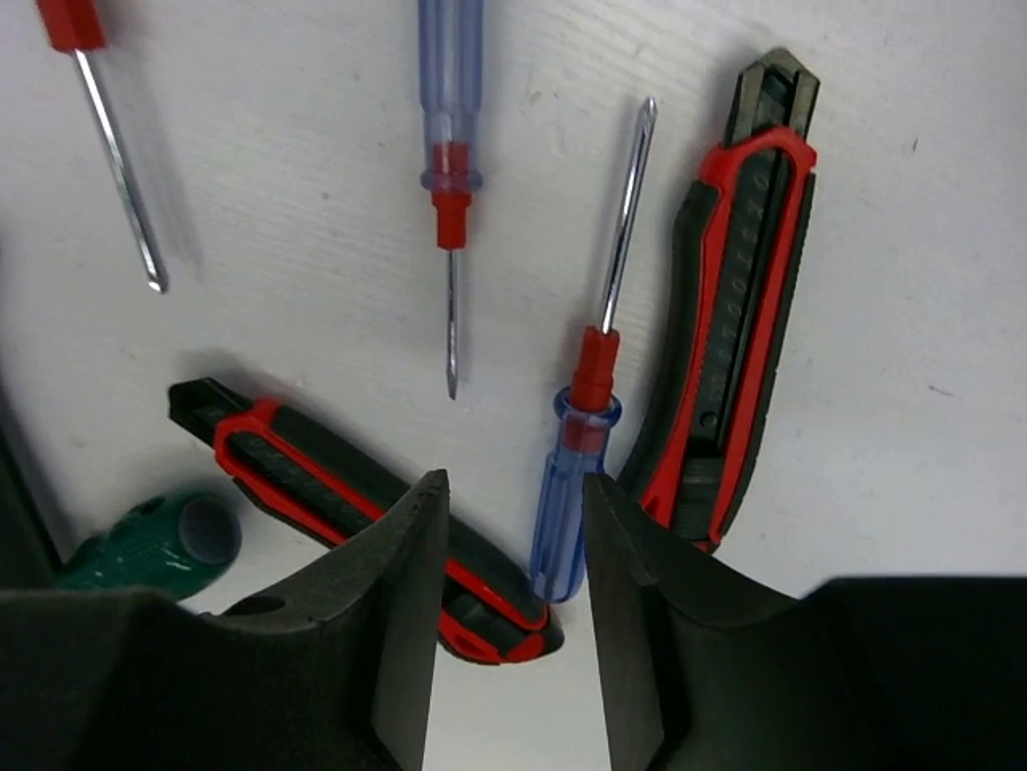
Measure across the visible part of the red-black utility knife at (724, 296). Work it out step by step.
Actual size ≈ 3.2 cm
Edge pixels: (671, 285), (788, 311)
Apparent size = √((788 - 671)² + (311 - 285)²) = 120 px
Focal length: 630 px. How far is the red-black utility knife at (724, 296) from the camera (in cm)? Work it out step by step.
Depth = focal length × actual size / apparent size = 630 × 3.2 / 120 = 16.8 cm
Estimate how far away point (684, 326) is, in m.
0.175
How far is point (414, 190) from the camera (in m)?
0.166
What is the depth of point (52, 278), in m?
0.173
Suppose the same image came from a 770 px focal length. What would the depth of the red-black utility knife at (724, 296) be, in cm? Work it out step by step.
Depth = focal length × actual size / apparent size = 770 × 3.2 / 120 = 20.5 cm
